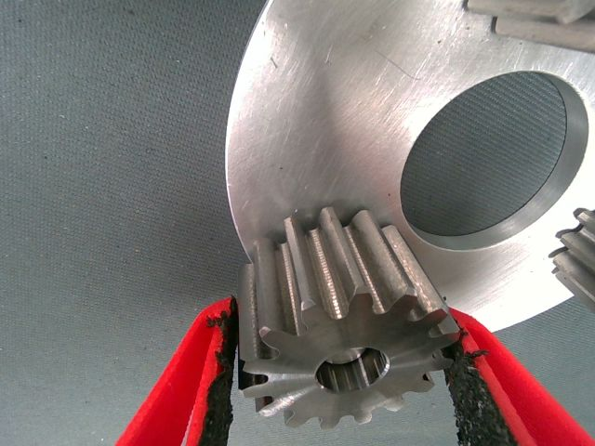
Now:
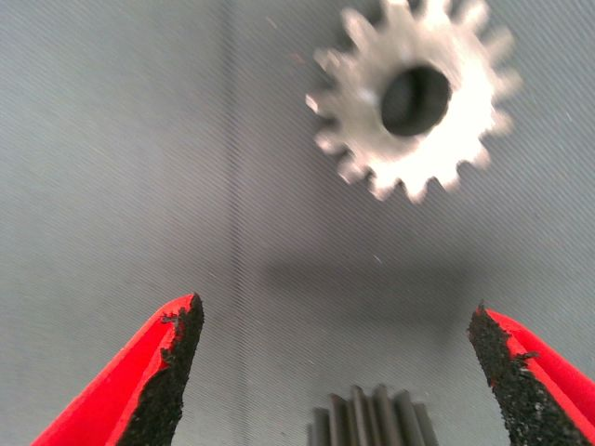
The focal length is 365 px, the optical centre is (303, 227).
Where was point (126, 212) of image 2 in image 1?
out of view
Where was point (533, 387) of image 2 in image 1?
on the gripper
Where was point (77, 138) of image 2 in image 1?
out of view
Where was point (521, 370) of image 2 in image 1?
on the gripper
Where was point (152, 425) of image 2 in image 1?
on the gripper
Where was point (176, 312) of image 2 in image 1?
on the gripper
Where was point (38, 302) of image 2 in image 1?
out of view
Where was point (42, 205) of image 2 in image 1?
out of view
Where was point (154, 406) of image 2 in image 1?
on the gripper
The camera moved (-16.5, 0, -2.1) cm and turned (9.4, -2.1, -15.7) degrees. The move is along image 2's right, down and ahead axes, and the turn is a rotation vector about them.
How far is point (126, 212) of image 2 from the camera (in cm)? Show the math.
Match in image 1: out of view, so can't triangulate
Estimated depth ≈ 11.6 cm
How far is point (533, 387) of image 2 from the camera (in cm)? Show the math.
Match in image 1: it moves with the camera, so can't triangulate
Estimated depth ≈ 7.1 cm
